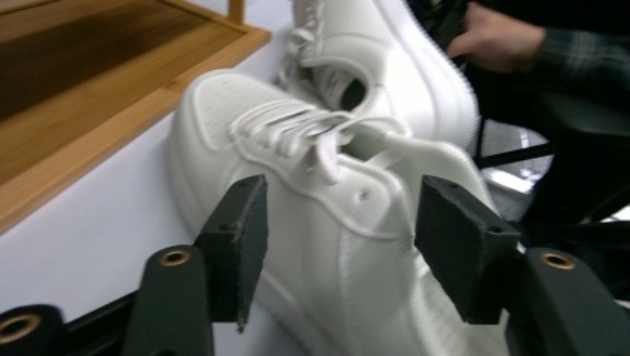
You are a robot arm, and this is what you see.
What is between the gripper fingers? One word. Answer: Shoe
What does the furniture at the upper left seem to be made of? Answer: It seems to be made of wood.
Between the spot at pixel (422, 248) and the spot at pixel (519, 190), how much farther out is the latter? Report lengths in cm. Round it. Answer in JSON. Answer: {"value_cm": 130}
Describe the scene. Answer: A pair of white lace-up shoes sits on a white surface, with the nearer one between two black gripper fingers. A wooden piece of furniture is at the upper left. A person's hand and dark patterned sleeve are visible at the upper right.
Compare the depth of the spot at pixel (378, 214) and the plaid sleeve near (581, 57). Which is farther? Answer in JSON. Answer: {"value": "plaid sleeve near (581, 57)"}
